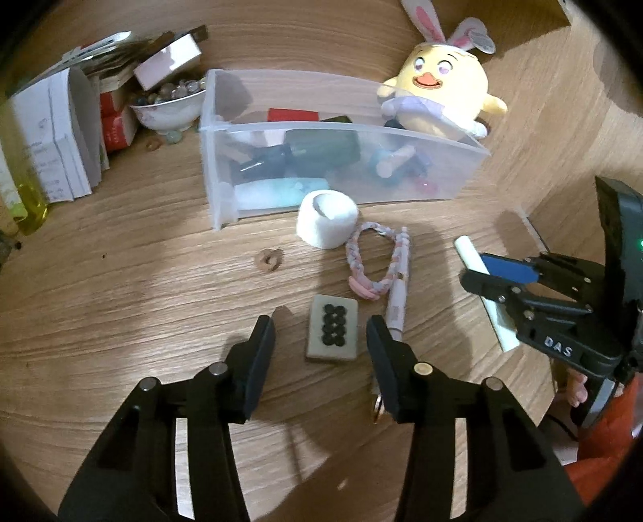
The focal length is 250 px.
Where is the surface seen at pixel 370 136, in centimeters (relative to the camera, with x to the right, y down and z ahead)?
(3.2, -8.0, 14.3)

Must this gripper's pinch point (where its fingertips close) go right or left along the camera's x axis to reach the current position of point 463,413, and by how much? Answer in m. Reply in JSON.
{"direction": "right", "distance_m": 0.046}

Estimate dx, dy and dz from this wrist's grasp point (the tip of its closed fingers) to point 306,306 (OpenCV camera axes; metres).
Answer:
(-0.008, -0.008, 0.012)

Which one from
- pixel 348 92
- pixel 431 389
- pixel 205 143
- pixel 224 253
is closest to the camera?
pixel 431 389

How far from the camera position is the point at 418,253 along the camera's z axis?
0.614ft

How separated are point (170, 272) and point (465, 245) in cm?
22.8

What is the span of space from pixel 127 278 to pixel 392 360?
0.16 m

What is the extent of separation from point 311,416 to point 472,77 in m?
0.43

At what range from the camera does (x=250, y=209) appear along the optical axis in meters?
0.17

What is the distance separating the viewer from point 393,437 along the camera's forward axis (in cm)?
10.4

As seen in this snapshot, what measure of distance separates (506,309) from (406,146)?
0.14 m

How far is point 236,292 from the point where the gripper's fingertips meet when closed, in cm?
5.2

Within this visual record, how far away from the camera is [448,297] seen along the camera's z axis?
167 mm

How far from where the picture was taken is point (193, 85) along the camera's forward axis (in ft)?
0.64

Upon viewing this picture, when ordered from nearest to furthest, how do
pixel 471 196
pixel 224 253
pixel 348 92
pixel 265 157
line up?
pixel 265 157
pixel 224 253
pixel 348 92
pixel 471 196

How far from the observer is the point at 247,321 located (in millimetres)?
130

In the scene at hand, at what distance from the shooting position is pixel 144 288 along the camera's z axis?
0.12 m

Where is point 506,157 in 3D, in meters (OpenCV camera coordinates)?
(0.309, -0.171, 0.298)

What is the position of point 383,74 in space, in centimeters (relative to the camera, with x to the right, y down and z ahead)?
(11.0, -32.8, 33.7)

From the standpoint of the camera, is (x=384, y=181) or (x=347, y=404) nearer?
(x=347, y=404)

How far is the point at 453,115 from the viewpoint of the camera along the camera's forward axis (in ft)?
0.83

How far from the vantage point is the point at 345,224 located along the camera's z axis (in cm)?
15.5

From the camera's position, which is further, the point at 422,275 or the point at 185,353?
the point at 422,275

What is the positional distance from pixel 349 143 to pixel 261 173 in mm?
58

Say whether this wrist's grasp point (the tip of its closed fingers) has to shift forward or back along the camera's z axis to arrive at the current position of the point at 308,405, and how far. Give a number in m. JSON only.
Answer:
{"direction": "back", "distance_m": 0.021}

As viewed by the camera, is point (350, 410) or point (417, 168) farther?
point (417, 168)

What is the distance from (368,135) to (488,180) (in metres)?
0.32
